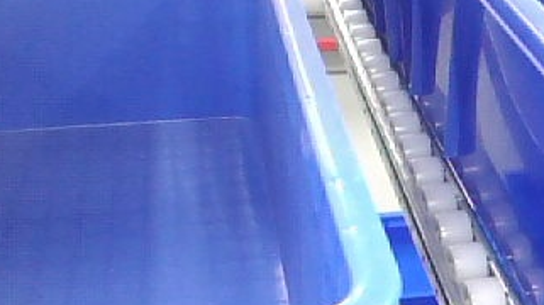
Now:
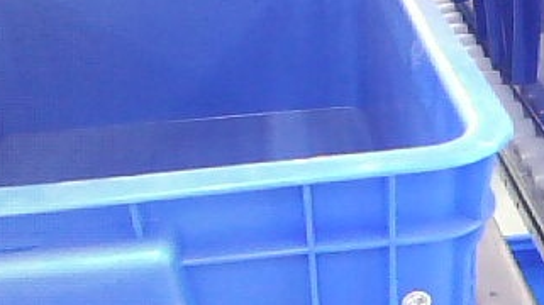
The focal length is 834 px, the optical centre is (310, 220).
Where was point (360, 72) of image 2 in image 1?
[252, 83]
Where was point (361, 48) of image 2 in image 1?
[254, 61]
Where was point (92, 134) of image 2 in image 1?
out of view
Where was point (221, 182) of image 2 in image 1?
out of view
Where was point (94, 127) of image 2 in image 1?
out of view
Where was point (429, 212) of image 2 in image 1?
out of view
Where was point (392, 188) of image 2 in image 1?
out of view
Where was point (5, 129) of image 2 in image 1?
out of view
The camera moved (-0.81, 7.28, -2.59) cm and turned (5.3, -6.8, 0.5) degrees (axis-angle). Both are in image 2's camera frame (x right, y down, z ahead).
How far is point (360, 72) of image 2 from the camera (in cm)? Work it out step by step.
Match in image 1: (252, 83)
Lens distortion: small
Without the rotation = (252, 83) rotated by (-5.3, 6.8, -0.5) degrees = (350, 162)
Parallax in y = 162 − 72 = 90 px
Pixels from centre = 162 − 220 = -58 px
Depth = (focal length × move down − pixels from centre × move ahead) / parallax = (834 × 7.28 − (-58) × (-2.59)) / 90 = (6071.52 − 150.22) / 90 = 5921.3 / 90 = 65.8 cm
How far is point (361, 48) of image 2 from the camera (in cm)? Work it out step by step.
Match in image 1: (254, 61)
Lens distortion: small
Without the rotation = (254, 61) rotated by (-5.3, 6.8, -0.5) degrees = (352, 140)
Parallax in y = 140 − 48 = 92 px
Pixels from centre = 140 − 220 = -80 px
Depth = (focal length × move down − pixels from centre × move ahead) / parallax = (834 × 7.28 − (-80) × (-2.59)) / 92 = (6071.52 − 207.2) / 92 = 5864.32 / 92 = 63.7 cm
